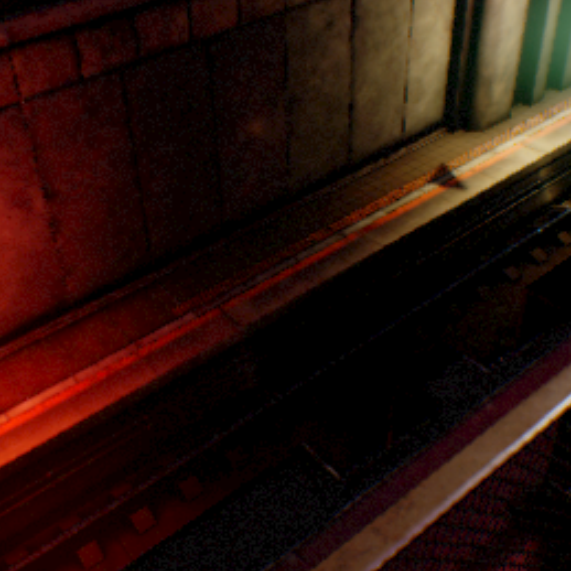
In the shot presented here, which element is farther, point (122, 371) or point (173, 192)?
point (173, 192)

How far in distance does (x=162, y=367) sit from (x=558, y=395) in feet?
39.7

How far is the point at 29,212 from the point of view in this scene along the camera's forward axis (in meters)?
12.7

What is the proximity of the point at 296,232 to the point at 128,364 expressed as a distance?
5.36 m

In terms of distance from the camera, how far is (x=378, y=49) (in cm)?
1703

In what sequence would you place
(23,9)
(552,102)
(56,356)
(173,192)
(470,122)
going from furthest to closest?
(552,102), (470,122), (173,192), (56,356), (23,9)

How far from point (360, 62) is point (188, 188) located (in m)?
5.34

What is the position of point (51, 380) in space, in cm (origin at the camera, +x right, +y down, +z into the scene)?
(-447, 177, 1312)

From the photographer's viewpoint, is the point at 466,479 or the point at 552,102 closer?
the point at 466,479

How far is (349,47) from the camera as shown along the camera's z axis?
53.6 feet

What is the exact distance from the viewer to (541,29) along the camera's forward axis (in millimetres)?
19875

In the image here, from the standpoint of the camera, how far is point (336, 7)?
15454mm

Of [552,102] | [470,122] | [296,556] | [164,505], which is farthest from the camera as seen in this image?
[552,102]

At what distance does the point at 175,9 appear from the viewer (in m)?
12.6

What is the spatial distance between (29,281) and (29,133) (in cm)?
307

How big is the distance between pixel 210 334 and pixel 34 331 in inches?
142

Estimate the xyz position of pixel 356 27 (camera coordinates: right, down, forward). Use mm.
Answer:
(1563, -5991, 16153)

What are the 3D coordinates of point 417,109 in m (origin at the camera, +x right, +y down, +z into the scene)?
(3.43, -4.79, 19.19)

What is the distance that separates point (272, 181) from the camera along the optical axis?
659 inches

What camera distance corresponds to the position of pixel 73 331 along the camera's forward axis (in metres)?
14.1

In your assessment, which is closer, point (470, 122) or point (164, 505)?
point (164, 505)

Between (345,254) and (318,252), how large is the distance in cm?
58

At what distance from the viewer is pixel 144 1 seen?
1194 cm
